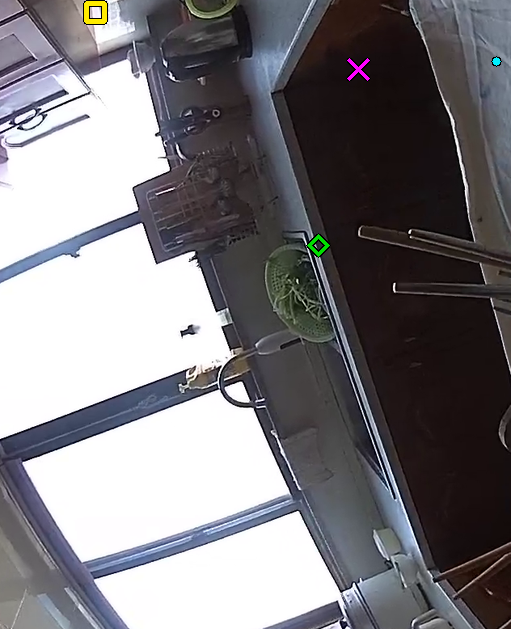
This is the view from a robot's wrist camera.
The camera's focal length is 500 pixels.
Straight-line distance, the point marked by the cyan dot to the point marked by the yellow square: 4.9 ft.
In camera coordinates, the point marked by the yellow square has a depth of 4.5 ft.
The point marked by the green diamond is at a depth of 3.8 ft.
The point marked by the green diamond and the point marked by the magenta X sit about 1.4 ft from each other.
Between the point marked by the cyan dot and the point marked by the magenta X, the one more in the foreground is the point marked by the cyan dot.
